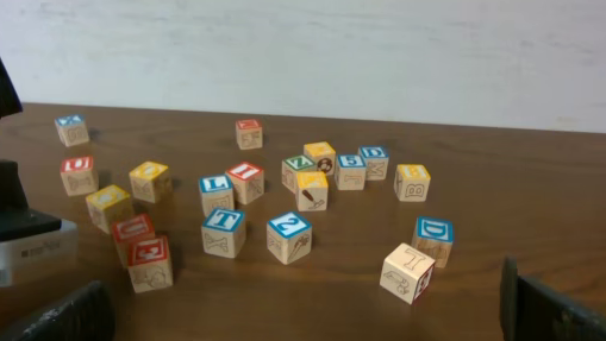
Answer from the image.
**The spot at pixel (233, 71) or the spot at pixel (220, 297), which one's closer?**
The spot at pixel (220, 297)

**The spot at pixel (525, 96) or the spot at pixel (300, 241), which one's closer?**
The spot at pixel (300, 241)

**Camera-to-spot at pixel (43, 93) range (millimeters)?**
623mm

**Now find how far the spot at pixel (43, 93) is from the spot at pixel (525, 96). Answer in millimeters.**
765mm

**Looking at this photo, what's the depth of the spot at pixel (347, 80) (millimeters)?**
595mm

